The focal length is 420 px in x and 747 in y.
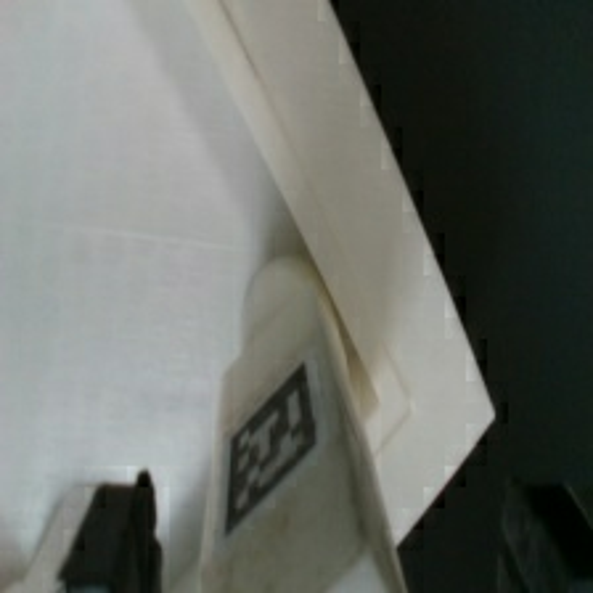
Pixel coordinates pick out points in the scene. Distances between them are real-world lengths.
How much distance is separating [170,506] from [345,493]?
0.108m

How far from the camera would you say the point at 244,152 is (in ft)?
0.437

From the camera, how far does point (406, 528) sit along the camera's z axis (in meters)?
0.136

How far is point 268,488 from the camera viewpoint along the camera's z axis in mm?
79

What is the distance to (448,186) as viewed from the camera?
0.144 metres

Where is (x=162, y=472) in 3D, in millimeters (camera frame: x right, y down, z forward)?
(-50, 37, 152)

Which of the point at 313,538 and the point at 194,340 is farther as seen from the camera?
the point at 194,340

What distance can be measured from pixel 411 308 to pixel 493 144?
0.050 meters

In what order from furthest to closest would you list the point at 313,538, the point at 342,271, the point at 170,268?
the point at 170,268 → the point at 342,271 → the point at 313,538

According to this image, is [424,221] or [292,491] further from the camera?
[424,221]

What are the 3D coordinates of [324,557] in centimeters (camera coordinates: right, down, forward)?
(0.3, 2.2, 6.2)

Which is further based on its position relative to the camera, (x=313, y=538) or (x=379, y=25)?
(x=379, y=25)

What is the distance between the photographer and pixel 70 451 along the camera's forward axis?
0.147 meters

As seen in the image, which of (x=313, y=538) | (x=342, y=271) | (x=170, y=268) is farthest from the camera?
(x=170, y=268)

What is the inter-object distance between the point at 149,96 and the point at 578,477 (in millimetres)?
184

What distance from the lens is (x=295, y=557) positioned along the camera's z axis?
0.216ft

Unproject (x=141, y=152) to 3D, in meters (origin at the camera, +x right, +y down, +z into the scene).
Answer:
(-0.049, -0.024, 0.130)

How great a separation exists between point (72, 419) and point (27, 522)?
3.0 centimetres

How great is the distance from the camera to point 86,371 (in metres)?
0.142

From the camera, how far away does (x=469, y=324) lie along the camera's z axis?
154mm

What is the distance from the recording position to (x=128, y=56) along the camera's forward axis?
12.5 centimetres

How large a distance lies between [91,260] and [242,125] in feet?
0.179

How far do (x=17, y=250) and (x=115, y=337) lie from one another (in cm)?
3.3
